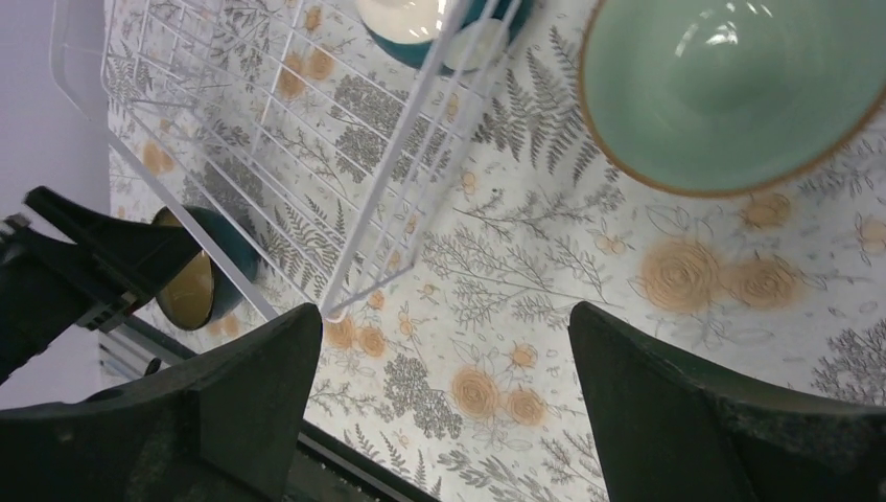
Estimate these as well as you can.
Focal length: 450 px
**Question:** How far would my fingertips travel in a straight line to get to the bowl near (730, 88)? Answer in metres.
**Answer:** 0.197 metres

**Question:** Should the TCP slide left or right to align with the dish rack near (235, 149)?
**Answer:** Left

**Question:** How far should I advance the hand so its fingertips are level with the dish rack near (235, 149)? Answer in metres.
**Answer:** 0.309 metres

